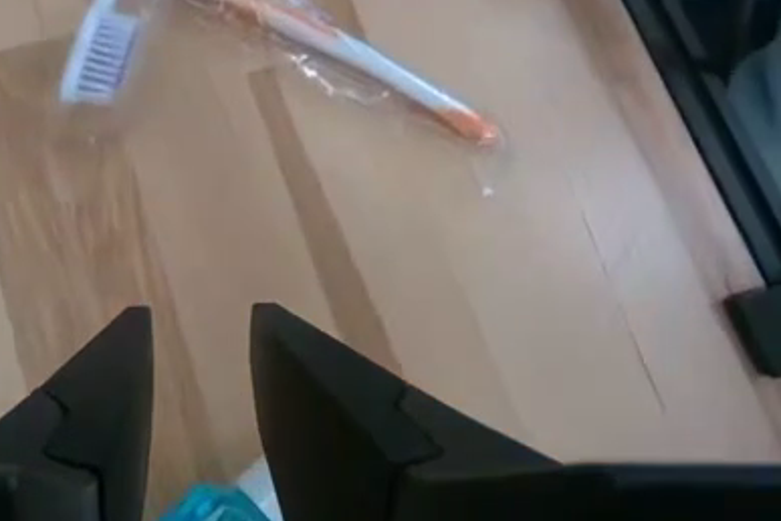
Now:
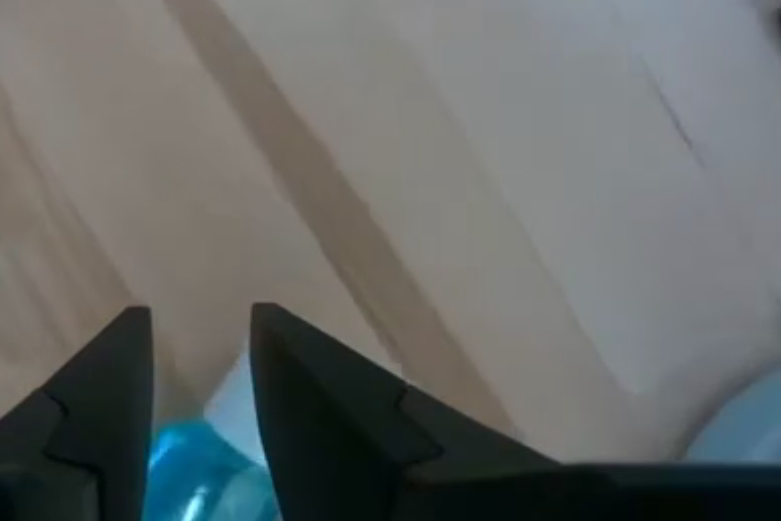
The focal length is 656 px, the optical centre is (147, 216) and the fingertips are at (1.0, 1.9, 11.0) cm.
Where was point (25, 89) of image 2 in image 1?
[157, 186]
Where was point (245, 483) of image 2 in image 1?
out of view
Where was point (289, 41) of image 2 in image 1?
[363, 213]
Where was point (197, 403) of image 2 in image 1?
[224, 480]
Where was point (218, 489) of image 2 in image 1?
out of view
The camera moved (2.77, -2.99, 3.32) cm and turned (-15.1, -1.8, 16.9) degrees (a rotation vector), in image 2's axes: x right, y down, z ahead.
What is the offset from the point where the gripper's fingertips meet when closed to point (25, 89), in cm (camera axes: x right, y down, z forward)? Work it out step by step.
Match in image 1: (157, 186)
Lens distortion: small
Without the rotation = (157, 186) rotated by (15.1, 1.8, -16.9) degrees = (143, 4)
Disparity in x = 143 − 25 = 118 px
Pixels from centre = 143 − 147 = -4 px
Depth = (focal length × move right − pixels from centre × move ahead) ÷ disparity = (656 × 2.77 − (-4) × 3.32) ÷ 118 = (1817.12 − (-13.28)) ÷ 118 = 1830.4 ÷ 118 = 15.5 cm
Right of the camera = (x − centre x) × depth ÷ focal length = (25 − 147) × 15.5 ÷ 656 = -2.9 cm
Down from the camera = (y − centre y) × depth ÷ focal length = (89 − 216) × 15.5 ÷ 656 = -3.0 cm
Offset = (right, down, depth) − fingertips = (-2.9, -3.0, 15.5) − (1.0, 1.9, 11.0) = (-3.9, -4.9, 4.5) cm
If I closed now, would that point be between the fingertips? no
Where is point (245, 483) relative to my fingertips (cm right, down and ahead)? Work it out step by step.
Match in image 1: out of view, so can't triangulate
Depth ≈ 14.8 cm
Right of the camera = (x − centre x) × depth ÷ focal length = (245 − 147) × 14.8 ÷ 656 = 2.2 cm
Down from the camera = (y − centre y) × depth ÷ focal length = (483 − 216) × 14.8 ÷ 656 = 6.0 cm
Offset = (right, down, depth) − fingertips = (2.2, 6.0, 14.8) − (1.0, 1.9, 11.0) = (1.2, 4.1, 3.8) cm
If I closed now, would that point be between the fingertips? no
